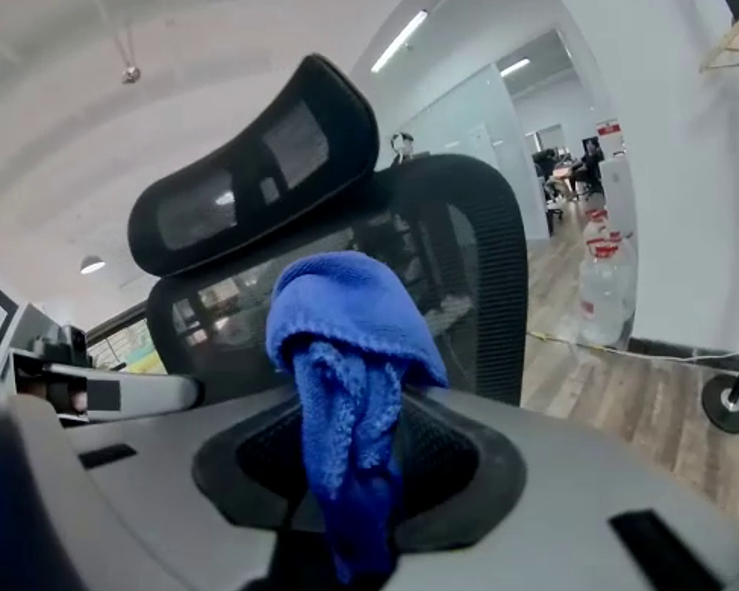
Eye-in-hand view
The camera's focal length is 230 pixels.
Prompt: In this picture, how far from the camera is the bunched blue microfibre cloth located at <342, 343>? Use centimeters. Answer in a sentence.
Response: Relative to the camera, the bunched blue microfibre cloth located at <342, 343> sits at a depth of 8.3 centimeters.

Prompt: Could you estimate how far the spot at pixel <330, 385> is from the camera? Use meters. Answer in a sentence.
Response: In camera coordinates, the spot at pixel <330, 385> has a depth of 0.078 meters.

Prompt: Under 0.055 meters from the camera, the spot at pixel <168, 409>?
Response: No

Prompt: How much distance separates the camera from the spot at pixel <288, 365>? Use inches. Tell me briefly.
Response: The depth of the spot at pixel <288, 365> is 3.4 inches.

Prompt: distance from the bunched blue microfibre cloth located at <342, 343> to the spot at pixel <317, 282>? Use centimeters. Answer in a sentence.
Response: Going straight from the bunched blue microfibre cloth located at <342, 343> to the spot at pixel <317, 282> covers 3.3 centimeters.

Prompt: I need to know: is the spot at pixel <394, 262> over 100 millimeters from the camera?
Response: Yes

